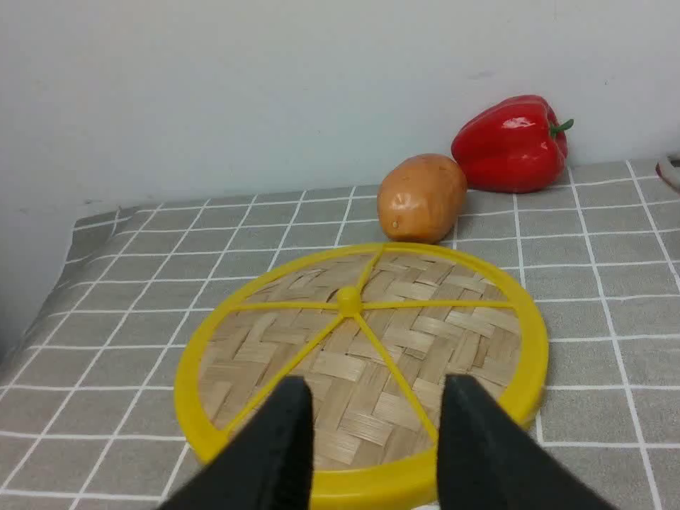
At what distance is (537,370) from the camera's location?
0.332 meters

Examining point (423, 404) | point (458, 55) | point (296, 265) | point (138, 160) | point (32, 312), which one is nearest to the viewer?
point (423, 404)

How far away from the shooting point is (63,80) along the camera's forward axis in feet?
1.913

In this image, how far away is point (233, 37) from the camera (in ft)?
1.777

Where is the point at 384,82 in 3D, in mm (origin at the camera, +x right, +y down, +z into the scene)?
(38, -147, 546)

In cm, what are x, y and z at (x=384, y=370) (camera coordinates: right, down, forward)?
(2.3, 6.1, 33.5)

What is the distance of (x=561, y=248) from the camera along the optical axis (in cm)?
45.4

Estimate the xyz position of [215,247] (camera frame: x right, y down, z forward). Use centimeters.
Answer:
(-10.5, -0.6, 54.6)

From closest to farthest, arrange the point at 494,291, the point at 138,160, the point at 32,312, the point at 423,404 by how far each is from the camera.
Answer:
the point at 423,404 < the point at 494,291 < the point at 138,160 < the point at 32,312

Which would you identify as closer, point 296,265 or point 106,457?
point 106,457

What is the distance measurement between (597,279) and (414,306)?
0.135m

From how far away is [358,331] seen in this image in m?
0.359

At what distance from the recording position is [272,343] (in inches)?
14.63

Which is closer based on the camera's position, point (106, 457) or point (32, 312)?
point (106, 457)

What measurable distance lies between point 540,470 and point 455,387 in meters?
0.027

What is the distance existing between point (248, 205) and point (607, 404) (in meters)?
0.378

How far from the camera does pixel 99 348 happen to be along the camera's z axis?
44.6 centimetres

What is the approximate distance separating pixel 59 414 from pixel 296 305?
157mm

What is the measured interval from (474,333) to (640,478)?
108mm

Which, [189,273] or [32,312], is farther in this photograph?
[32,312]

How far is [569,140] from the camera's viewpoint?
0.552m

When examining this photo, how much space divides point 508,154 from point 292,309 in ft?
0.756

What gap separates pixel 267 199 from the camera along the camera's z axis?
2.009 feet
